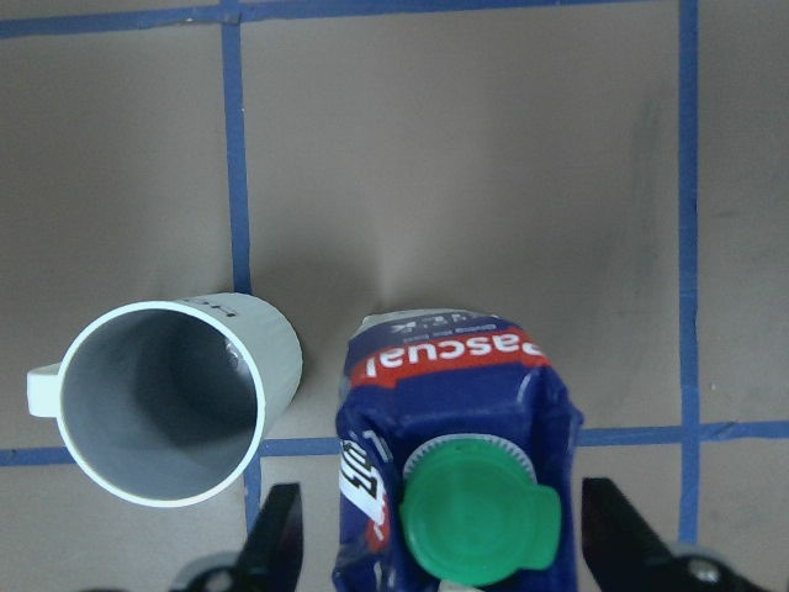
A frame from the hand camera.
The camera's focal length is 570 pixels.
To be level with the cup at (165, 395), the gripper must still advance 15 cm.
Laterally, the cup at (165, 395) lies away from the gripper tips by 14 cm left.
